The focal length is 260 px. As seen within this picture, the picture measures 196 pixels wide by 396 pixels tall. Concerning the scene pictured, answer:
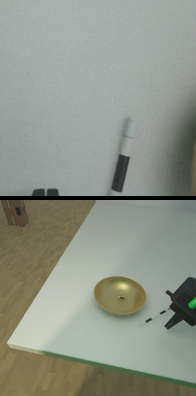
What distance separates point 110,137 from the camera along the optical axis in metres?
0.182

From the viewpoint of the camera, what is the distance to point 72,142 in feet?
0.568

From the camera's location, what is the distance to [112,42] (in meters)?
0.178

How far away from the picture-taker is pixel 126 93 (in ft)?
0.605

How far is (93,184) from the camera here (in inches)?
7.10

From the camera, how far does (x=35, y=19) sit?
16.0 centimetres

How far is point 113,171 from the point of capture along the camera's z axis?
185 millimetres
